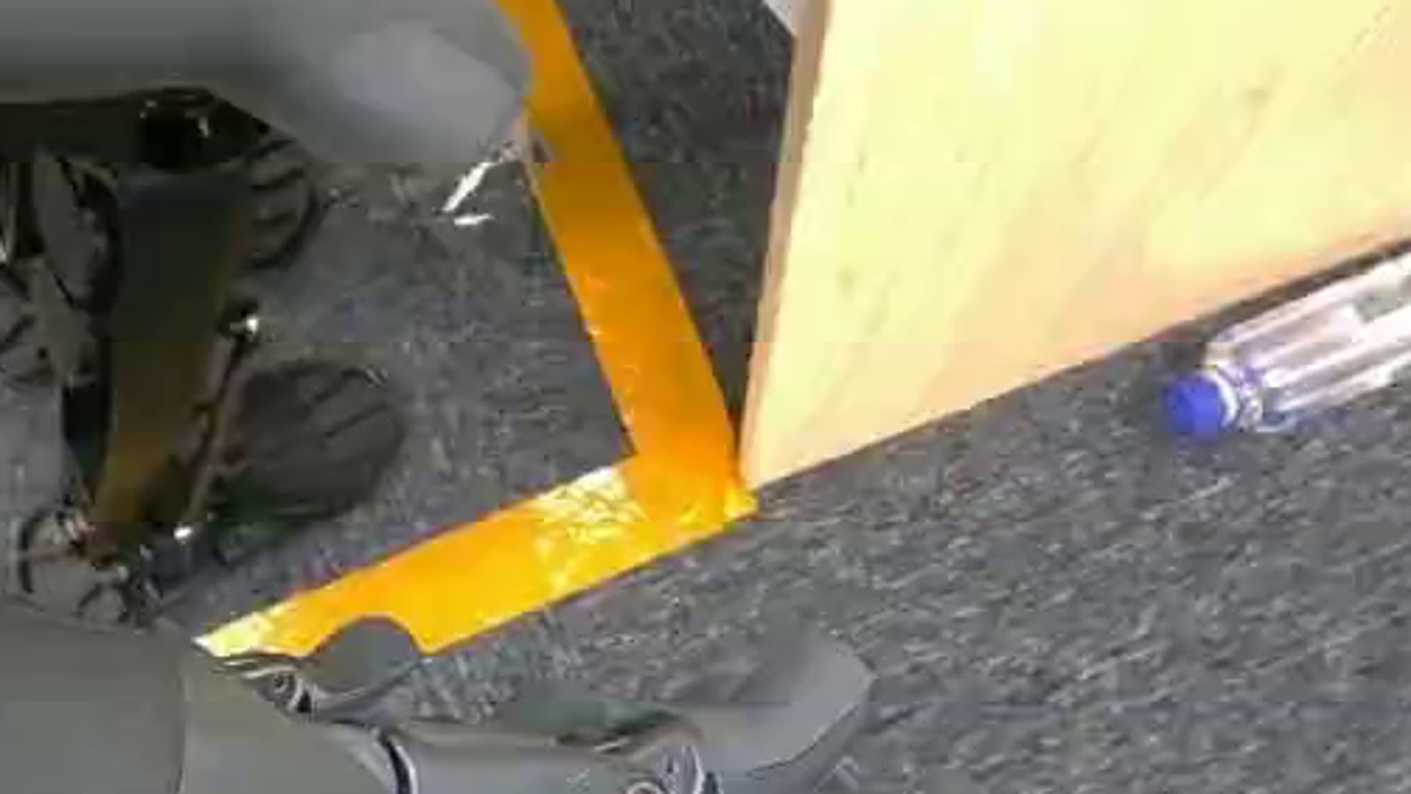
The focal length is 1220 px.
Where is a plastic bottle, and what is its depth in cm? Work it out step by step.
Position in the image: (1392, 321)
Edge pixels: (1358, 275), (1399, 376)
Size in the image = sqrt((1399 - 1358)**2 + (376 - 275)**2) = 109 px
Physical size ~ 6.2 cm
Distance = focal length * physical size / size in the image = 1220 * 6.2 / 109 = 69.4 cm
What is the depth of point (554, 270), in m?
0.79
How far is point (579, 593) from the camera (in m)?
0.72
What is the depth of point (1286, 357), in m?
0.69
